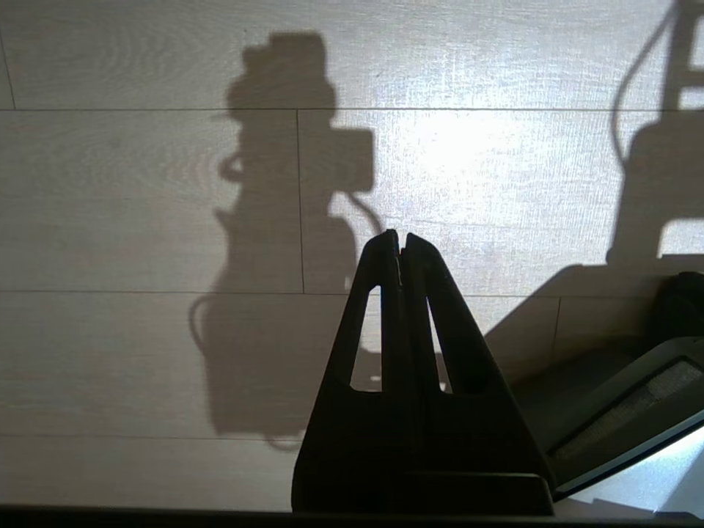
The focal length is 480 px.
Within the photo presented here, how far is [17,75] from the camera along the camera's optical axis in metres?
0.49

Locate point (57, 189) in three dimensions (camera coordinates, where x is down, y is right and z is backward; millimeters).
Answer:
(-81, -318, -519)

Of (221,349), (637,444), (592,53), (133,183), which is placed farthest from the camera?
(221,349)

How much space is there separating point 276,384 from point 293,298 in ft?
0.38

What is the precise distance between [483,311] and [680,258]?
0.22 metres

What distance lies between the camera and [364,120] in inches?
19.10

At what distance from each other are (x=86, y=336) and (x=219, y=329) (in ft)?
0.54

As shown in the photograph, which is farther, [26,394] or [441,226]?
[26,394]

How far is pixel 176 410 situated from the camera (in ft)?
1.96

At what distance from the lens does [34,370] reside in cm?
59.1

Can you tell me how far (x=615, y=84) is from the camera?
0.46m

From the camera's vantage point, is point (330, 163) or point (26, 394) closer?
point (330, 163)

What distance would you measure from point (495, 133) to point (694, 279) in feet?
0.80

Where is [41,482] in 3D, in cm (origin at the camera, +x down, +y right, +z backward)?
(29.6, -42.1, -64.5)

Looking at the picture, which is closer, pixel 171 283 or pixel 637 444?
pixel 637 444

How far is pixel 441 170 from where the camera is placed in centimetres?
49.6

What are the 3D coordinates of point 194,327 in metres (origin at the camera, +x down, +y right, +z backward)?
(0.074, -0.184, -0.561)

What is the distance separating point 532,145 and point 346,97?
7.66 inches

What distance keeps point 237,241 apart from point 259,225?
0.03m

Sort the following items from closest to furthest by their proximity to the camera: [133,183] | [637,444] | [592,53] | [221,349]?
[637,444] → [592,53] → [133,183] → [221,349]

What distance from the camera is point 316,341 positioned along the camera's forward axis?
0.56 meters

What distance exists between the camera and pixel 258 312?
55.2cm

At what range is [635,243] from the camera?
1.673 ft
